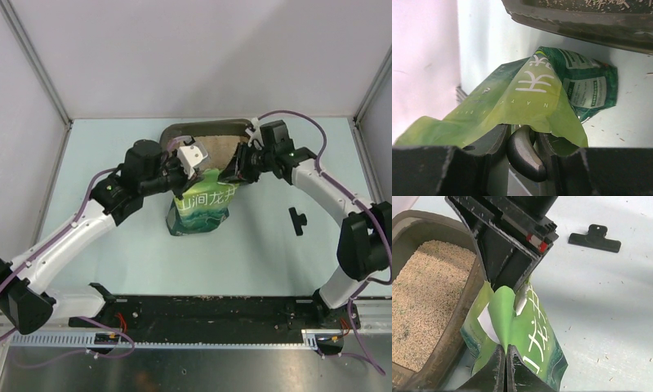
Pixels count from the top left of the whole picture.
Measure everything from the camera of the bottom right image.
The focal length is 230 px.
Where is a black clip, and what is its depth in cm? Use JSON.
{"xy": [595, 238], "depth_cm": 46.1}
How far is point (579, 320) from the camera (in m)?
0.426
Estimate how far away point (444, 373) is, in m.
0.365
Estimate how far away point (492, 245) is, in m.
0.220
